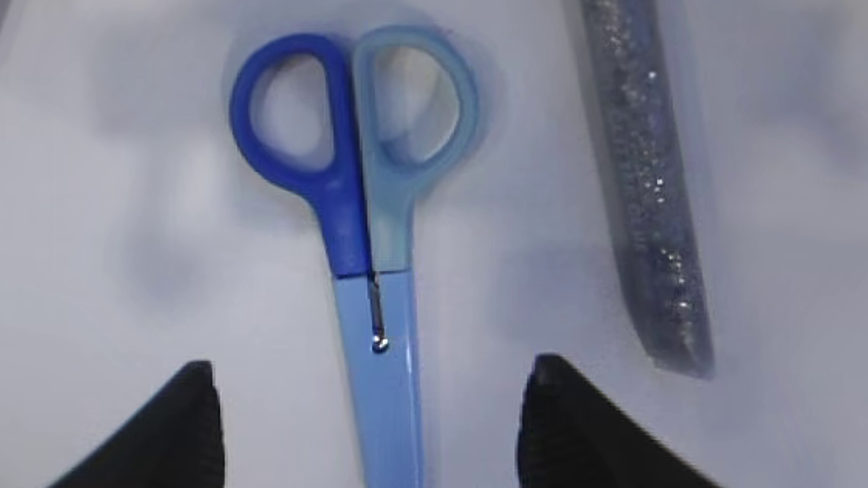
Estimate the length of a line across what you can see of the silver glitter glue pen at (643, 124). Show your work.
Physical span ≈ 1.7 cm
Endpoints: (594, 133), (675, 119)
Apparent span = √((675 - 594)² + (133 - 119)²) = 82 px
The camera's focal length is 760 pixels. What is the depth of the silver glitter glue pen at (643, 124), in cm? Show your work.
Depth = focal length · physical span / apparent span = 760 · 1.7 / 82 = 15.8 cm
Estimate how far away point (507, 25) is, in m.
0.16
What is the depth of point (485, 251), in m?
0.18
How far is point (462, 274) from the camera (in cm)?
18.2
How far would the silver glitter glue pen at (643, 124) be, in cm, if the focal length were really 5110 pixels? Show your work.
Depth = focal length · physical span / apparent span = 5110 · 1.7 / 82 = 105.9 cm
